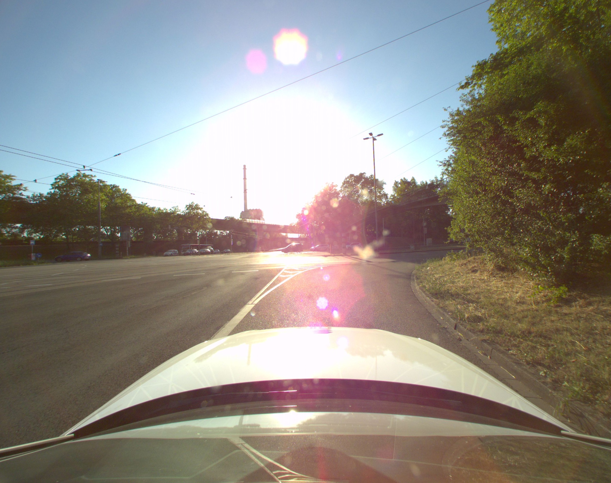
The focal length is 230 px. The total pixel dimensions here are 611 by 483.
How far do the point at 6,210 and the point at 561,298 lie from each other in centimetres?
7617

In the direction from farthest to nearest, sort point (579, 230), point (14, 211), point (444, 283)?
1. point (14, 211)
2. point (444, 283)
3. point (579, 230)

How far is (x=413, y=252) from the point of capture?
27.8m

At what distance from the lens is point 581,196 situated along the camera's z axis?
3521 mm

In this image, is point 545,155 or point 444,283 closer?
point 545,155

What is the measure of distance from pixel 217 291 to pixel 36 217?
72.4 metres

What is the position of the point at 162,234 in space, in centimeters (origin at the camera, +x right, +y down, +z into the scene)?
(-4012, -165, 6204)

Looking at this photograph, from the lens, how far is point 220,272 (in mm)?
13016

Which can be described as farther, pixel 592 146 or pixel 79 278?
pixel 79 278

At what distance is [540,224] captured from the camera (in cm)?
473

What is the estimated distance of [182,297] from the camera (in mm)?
6804

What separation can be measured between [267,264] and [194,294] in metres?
10.1

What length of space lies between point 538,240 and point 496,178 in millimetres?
1543

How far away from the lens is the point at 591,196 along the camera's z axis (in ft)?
11.5

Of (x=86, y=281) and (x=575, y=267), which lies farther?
(x=86, y=281)

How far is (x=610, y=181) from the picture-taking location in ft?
11.1

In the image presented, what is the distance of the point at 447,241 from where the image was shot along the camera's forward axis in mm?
9615

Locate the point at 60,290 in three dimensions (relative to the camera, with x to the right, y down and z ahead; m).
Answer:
(-9.35, 1.88, 8.58)

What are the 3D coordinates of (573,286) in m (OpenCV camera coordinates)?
(5.22, 0.90, 4.52)

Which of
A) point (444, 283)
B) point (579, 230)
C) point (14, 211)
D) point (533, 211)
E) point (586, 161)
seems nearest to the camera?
point (586, 161)

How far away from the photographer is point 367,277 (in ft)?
32.8

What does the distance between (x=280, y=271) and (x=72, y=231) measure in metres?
57.0

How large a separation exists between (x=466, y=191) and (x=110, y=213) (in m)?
65.3
